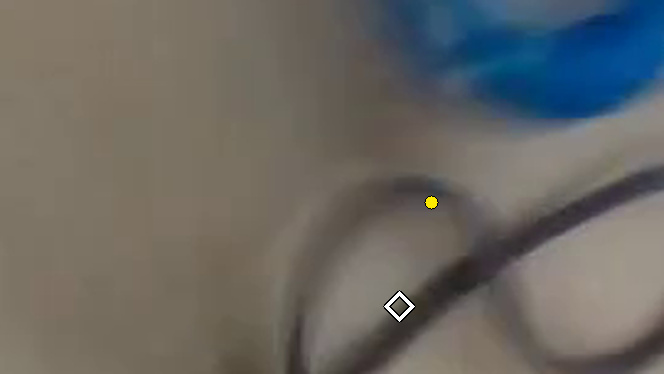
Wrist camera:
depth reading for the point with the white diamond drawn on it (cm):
11.1
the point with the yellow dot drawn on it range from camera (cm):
10.7
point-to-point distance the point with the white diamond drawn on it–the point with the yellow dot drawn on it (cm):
1.5
